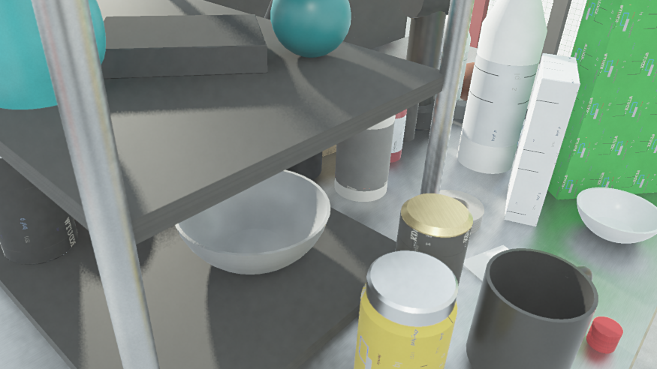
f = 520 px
Give me the depth of the box located at (541, 137).
[A] 116.0 cm
[B] 26.1 cm
[C] 12.4 cm
[D] 55.0 cm
D
What's the spatial distance between the box located at (541, 137) and the spot at pixel (291, 106)?
[A] 44.8 cm
[B] 31.4 cm
[C] 21.9 cm
B
Camera-to-cylinder located at (604, 334) range?
[A] 28.7 cm
[B] 44.0 cm
[C] 18.7 cm
[D] 67.6 cm
B
What depth would a depth sensor at the camera report for the bowl located at (260, 226)?
[A] 55.3 cm
[B] 89.1 cm
A
distance from the cylinder located at (604, 334) to the spot at pixel (534, 264)?
[A] 3.9 cm
[B] 8.6 cm
B
Find the depth of the cube located at (459, 109).
[A] 84.0 cm
[B] 47.4 cm
A
